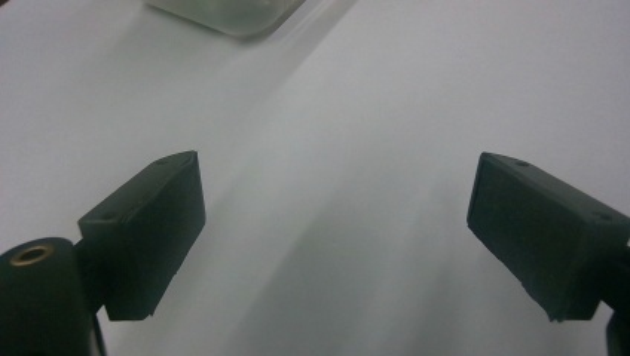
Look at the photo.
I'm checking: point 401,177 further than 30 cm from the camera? No
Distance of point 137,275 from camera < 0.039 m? No
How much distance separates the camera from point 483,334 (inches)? About 4.0 in
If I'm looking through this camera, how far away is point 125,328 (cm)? About 12.2 cm
